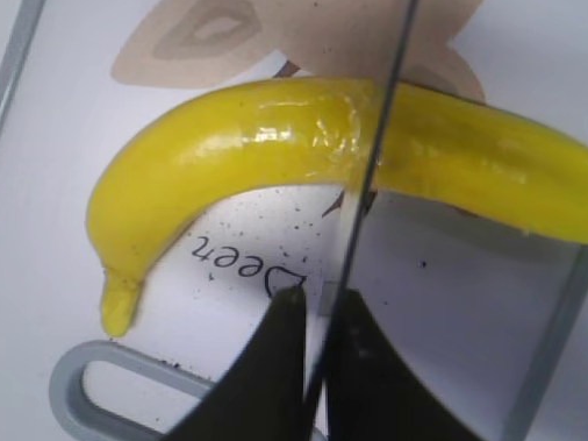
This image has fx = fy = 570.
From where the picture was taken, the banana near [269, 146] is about 16.6 cm away.
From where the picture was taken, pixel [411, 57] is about 19.0 cm away.
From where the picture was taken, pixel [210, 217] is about 20.2 cm away.
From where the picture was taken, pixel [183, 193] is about 17.3 cm away.
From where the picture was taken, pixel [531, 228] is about 17.1 cm away.
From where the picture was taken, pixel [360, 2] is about 18.9 cm away.
